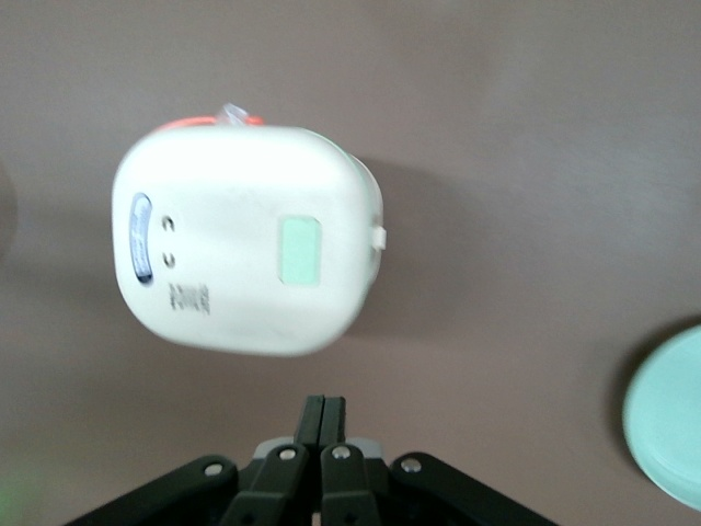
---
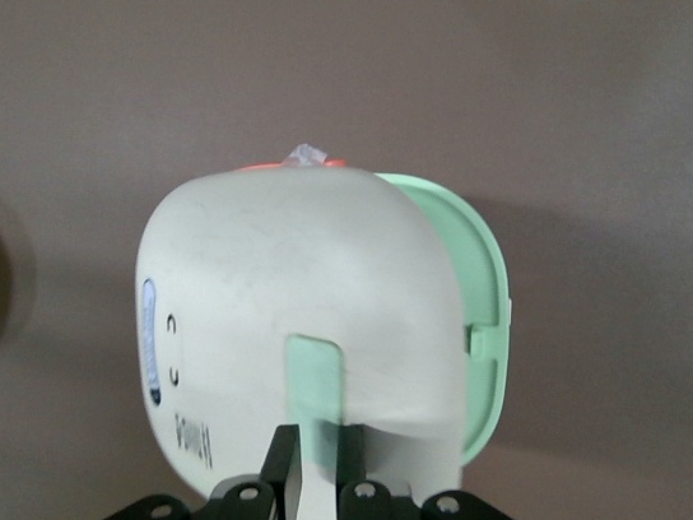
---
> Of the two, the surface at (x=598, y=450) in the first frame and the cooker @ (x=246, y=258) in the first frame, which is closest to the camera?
Between the surface at (x=598, y=450) in the first frame and the cooker @ (x=246, y=258) in the first frame, the lens is nearest to the cooker @ (x=246, y=258) in the first frame.
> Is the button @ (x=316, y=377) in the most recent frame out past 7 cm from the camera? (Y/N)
Y
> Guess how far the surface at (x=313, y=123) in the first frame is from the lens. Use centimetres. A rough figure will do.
Along the camera's viewing axis, the surface at (x=313, y=123) in the first frame is 44 cm out.
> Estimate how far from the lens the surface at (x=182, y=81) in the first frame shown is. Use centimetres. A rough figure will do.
From where the picture was taken, the surface at (x=182, y=81) in the first frame shown is about 46 cm away.
